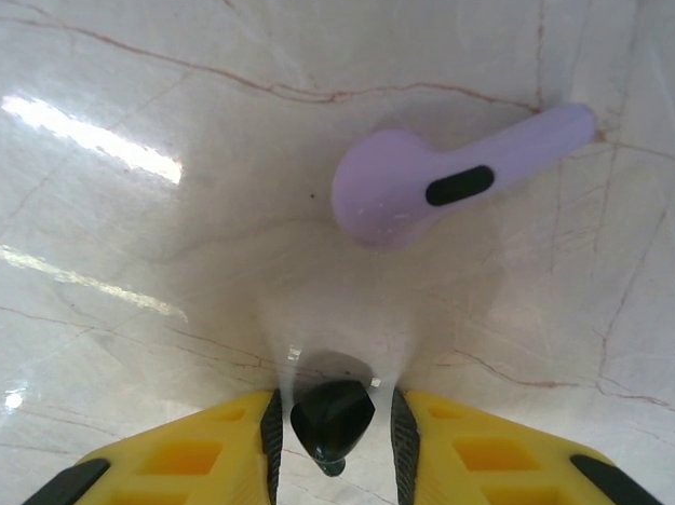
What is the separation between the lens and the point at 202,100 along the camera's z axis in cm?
5.4

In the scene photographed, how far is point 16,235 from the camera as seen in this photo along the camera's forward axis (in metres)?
0.07

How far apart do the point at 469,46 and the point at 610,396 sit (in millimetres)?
81

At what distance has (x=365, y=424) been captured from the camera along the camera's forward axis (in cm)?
8.6

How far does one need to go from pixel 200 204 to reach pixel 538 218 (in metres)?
0.05

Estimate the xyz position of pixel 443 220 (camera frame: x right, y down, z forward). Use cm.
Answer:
(1.6, -0.5, 6.5)

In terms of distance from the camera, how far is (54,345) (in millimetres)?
81

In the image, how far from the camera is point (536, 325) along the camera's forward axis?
0.08 meters

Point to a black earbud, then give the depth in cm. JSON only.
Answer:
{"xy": [331, 411], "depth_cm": 8.3}

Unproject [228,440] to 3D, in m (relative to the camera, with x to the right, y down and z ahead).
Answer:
(-0.018, 0.030, 0.068)

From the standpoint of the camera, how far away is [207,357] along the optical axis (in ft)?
0.27

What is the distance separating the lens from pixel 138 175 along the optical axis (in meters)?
0.06

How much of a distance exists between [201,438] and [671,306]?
8.5 cm

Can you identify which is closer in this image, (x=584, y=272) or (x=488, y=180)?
(x=488, y=180)

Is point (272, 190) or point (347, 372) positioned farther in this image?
point (347, 372)

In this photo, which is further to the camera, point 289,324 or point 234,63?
point 289,324

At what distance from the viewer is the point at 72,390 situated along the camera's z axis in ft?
0.29

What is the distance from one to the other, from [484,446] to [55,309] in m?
0.08
